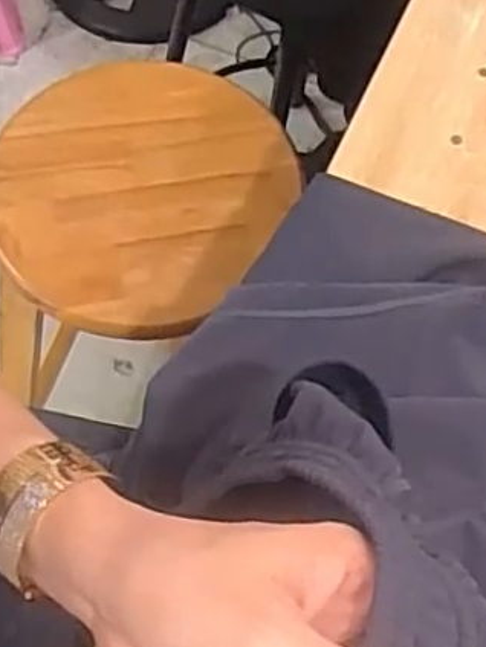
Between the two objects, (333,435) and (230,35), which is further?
(230,35)

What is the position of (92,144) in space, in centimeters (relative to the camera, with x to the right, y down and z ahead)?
(-13.5, -16.0, 81.1)

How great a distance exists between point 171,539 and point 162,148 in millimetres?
580

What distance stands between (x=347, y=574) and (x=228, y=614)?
0.147ft

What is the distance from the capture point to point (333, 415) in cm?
38.2

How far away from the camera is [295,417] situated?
0.392 metres

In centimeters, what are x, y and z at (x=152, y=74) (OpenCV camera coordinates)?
(-8.7, -23.6, 86.3)

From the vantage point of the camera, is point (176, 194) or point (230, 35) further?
point (230, 35)

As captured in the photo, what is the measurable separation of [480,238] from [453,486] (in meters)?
0.182

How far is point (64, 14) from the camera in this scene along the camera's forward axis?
1641 millimetres

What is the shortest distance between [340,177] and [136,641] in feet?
1.336

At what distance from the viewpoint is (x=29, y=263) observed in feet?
2.519

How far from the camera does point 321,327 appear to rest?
21.70 inches

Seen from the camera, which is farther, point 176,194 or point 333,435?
point 176,194

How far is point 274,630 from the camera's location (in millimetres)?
262

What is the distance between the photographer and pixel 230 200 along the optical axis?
80.9 cm

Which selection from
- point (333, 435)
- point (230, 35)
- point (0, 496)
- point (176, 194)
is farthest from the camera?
point (230, 35)

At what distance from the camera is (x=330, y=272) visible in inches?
22.36

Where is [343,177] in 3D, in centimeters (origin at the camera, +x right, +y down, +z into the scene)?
(6.7, -9.9, 62.7)

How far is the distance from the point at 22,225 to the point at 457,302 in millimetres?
390

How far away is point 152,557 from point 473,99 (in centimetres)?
49.4

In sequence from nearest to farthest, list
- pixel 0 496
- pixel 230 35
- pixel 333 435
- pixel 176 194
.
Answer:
pixel 0 496 < pixel 333 435 < pixel 176 194 < pixel 230 35

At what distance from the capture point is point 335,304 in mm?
557
